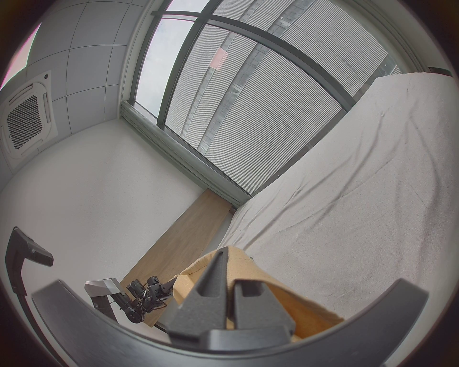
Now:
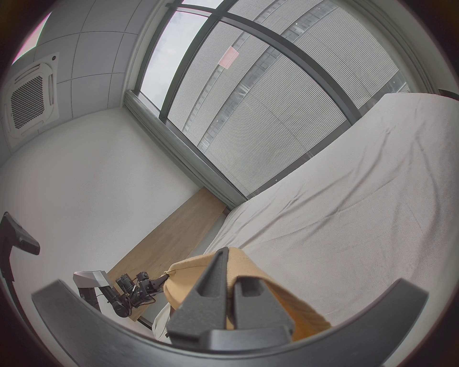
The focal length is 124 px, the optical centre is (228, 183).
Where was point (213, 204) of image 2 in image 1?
[219, 204]
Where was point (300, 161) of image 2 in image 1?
[300, 153]
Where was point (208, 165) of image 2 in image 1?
[210, 167]
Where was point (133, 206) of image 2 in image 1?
[140, 214]
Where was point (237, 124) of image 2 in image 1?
[235, 124]
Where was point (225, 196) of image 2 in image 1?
[230, 195]
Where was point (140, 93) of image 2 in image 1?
[136, 103]
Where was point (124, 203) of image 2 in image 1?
[131, 212]
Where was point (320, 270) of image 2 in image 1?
[330, 254]
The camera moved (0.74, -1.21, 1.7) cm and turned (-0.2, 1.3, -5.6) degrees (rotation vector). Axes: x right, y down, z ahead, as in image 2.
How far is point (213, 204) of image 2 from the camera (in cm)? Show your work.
Same point in image 1: (219, 204)
Lens distortion: small
Corrected for the turn = (219, 204) rotated by (0.2, -1.3, 5.6) degrees = (214, 202)
Shift in y = 202 − 204 = -2 px, too small to triangulate
Depth by eye ≈ 148.6 cm
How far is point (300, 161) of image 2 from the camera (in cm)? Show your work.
Same point in image 1: (300, 153)
Lens distortion: too large to triangulate
Depth by eye ≈ 104.2 cm
